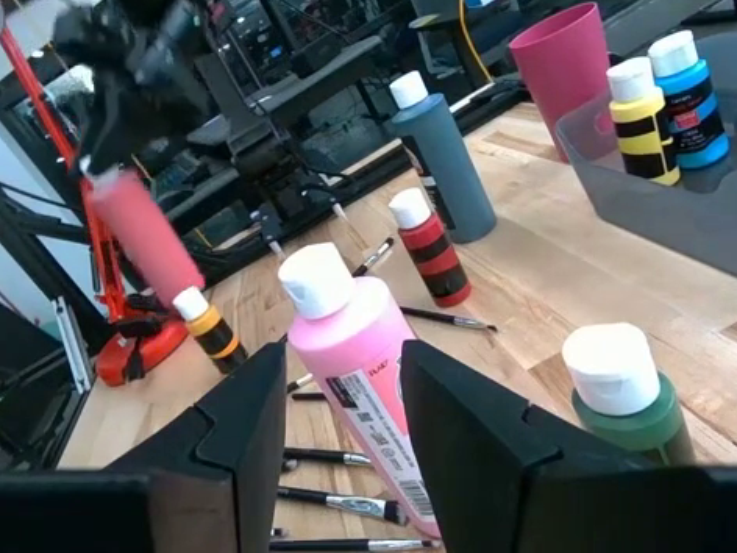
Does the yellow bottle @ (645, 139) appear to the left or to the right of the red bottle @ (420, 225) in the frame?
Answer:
right
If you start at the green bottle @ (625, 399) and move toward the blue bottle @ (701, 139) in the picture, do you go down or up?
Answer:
up
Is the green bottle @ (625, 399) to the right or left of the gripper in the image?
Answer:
right
